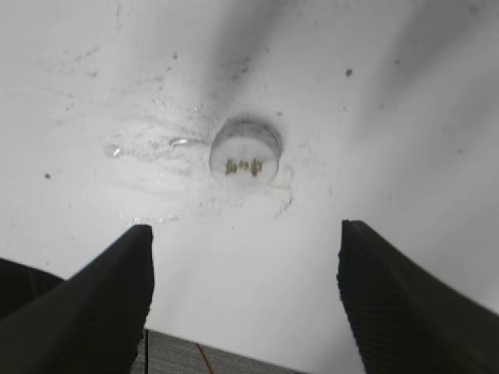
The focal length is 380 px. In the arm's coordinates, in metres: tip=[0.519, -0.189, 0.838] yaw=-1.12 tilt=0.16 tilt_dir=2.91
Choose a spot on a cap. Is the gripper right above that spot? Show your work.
Cap: at (245, 153)
Going straight down, the gripper lands at: (256, 176)
Gap right in the image ≈ -0.005 m
Gap up in the image ≈ 0.010 m
Image right, in the arm's axes = (cos(yaw), sin(yaw)) = (cos(-1.12), sin(-1.12)) = (0.436, -0.900)
Image up, in the arm's axes = (-sin(yaw), cos(yaw)) = (0.900, 0.436)
Move = gap right × image right + gap up × image up = -0.005 × (0.436, -0.900) + 0.010 × (0.900, 0.436) = (0.007, 0.009) m
Target = tip + move = (0.519, -0.189) + (0.007, 0.009) = (0.526, -0.180) m
Distance to move = √(0.007² + 0.009²) = 0.011 m
Lined up (within 0.02 m)? 0.011 < 0.02, so yes
